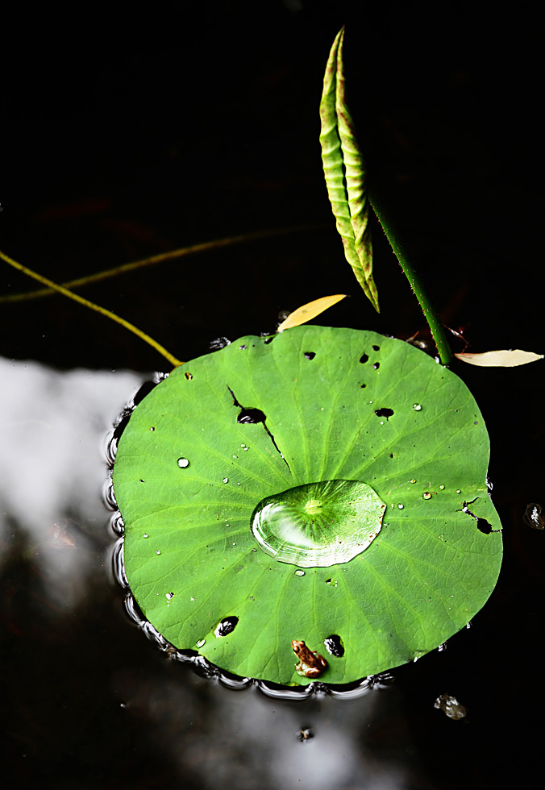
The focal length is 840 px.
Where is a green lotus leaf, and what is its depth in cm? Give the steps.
Position in the image: (303, 497)
Edges: (116, 497), (493, 510)
Span in the image = sqrt((493 - 116)^2 + (510 - 497)^2) = 377 px
True span: about 22.5 cm
Depth = focal length * true span / span in the image = 840 * 22.5 / 377 = 50.1 cm
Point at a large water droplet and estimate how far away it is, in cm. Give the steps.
Position in the image: (318, 523)
Edges: (253, 534), (385, 509)
Span in the image = sqrt((385 - 253)^2 + (534 - 509)^2) = 134 px
True span: about 8.0 cm
Depth = focal length * true span / span in the image = 840 * 8.0 / 134 = 50.1 cm
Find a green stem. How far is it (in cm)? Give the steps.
Position in the image: (416, 286)
Edges: (372, 196), (450, 360)
Span in the image = sqrt((450 - 372)^2 + (360 - 196)^2) = 182 px
True span: about 11.2 cm
Depth = focal length * true span / span in the image = 840 * 11.2 / 182 = 51.7 cm
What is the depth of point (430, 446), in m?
0.507
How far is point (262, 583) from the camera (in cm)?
47.6
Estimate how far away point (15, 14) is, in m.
0.735
